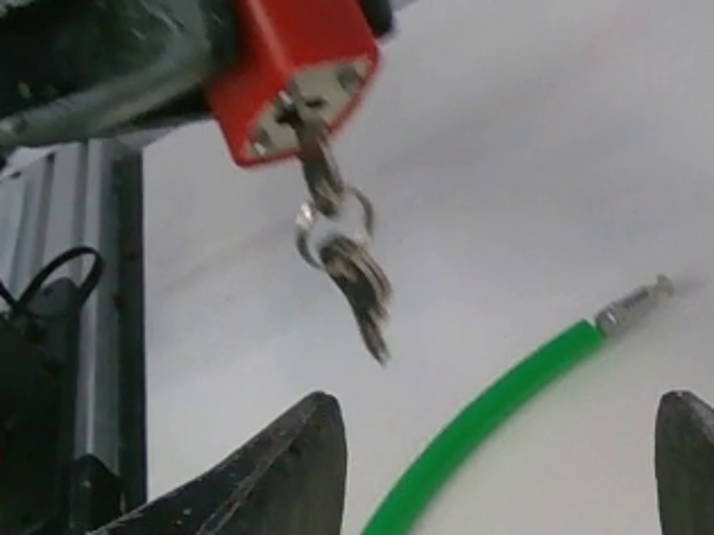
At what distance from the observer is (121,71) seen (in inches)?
6.81

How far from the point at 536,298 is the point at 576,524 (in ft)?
0.379

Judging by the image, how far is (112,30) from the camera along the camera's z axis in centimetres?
17.4

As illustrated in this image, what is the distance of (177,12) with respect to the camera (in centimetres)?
14.8

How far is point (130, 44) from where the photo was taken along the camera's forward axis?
0.168 m

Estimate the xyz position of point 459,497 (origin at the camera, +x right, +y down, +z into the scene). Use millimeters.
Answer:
(37, 83, 350)

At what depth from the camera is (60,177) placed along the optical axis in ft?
2.413

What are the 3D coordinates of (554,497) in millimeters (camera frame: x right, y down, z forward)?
(68, 79, 329)

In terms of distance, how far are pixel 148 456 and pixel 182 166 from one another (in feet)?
0.841

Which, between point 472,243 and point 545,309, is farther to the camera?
point 472,243

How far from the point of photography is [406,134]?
55.7cm

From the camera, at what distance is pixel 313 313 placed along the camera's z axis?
0.475 metres

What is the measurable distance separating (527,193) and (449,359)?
10.3 centimetres

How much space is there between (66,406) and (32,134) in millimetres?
322

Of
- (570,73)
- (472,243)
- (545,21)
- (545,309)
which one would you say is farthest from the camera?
(545,21)

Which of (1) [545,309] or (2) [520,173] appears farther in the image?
(2) [520,173]

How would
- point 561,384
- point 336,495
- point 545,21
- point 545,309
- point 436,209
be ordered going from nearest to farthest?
point 336,495, point 561,384, point 545,309, point 436,209, point 545,21

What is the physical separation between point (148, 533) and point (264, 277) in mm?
424

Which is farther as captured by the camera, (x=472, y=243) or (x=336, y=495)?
(x=472, y=243)

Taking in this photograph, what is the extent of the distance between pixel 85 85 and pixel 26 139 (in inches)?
0.74

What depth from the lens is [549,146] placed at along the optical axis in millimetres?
484

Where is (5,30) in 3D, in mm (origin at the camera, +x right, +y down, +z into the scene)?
(-66, -45, 199)

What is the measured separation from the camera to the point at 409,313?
440 millimetres
